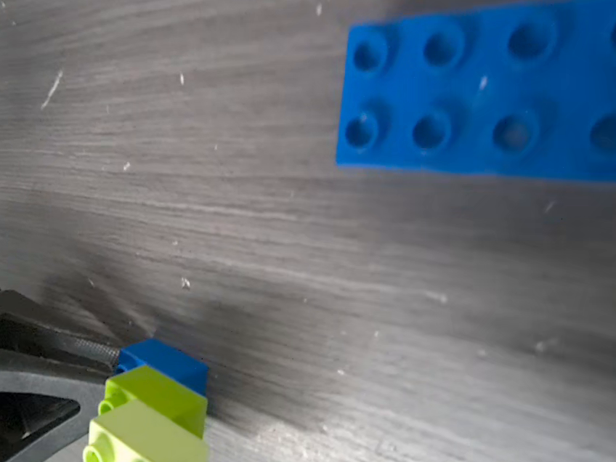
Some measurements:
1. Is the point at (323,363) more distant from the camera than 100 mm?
Yes.
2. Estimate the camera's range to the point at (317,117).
~157 mm.
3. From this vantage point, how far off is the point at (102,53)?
~203 mm.
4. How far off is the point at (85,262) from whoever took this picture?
~220 mm.
